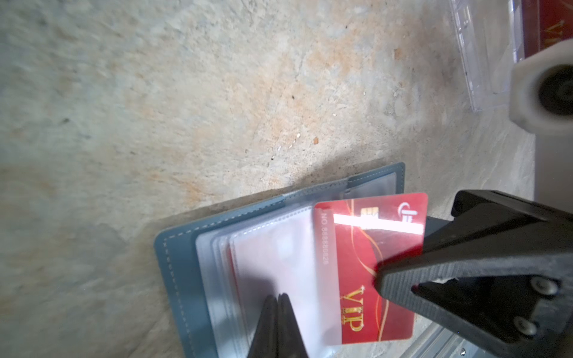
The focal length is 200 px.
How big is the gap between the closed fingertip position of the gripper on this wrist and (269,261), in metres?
0.02

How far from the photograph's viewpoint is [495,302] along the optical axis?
10.3cm

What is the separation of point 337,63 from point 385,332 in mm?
145

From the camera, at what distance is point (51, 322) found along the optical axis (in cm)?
6.7

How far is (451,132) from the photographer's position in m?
0.19

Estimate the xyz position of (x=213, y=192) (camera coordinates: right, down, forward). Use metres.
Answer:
(-0.027, 0.001, 0.087)

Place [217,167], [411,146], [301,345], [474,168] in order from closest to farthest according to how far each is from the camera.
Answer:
[301,345] → [217,167] → [411,146] → [474,168]

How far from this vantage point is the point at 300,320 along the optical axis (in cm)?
10.8

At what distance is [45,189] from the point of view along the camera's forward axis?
0.06 m

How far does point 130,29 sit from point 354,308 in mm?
152

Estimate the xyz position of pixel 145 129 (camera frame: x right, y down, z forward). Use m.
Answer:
(-0.047, -0.021, 0.072)

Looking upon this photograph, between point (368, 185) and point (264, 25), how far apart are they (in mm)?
100

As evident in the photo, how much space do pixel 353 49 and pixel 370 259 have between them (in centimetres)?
11.0

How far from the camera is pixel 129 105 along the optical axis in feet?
0.23

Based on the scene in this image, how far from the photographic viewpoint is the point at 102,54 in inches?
2.50

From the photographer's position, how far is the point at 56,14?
0.06 meters

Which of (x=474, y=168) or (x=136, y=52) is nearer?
(x=136, y=52)

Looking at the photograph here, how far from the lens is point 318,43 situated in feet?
0.34

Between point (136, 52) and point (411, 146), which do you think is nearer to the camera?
point (136, 52)

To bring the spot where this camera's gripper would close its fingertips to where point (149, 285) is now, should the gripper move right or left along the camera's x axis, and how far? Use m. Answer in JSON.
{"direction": "left", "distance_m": 0.050}

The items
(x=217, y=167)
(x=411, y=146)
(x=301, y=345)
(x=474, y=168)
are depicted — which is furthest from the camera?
(x=474, y=168)

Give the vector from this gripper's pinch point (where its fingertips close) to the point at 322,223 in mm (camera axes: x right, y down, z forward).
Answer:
(24, -35, 7)

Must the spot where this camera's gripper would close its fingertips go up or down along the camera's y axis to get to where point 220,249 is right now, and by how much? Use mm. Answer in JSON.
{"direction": "up", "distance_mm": 27}

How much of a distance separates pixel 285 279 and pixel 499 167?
0.36 meters

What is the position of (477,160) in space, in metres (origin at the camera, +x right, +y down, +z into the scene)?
(0.237, -0.033, 0.234)

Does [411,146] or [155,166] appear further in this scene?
[411,146]

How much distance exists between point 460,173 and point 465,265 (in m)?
0.17
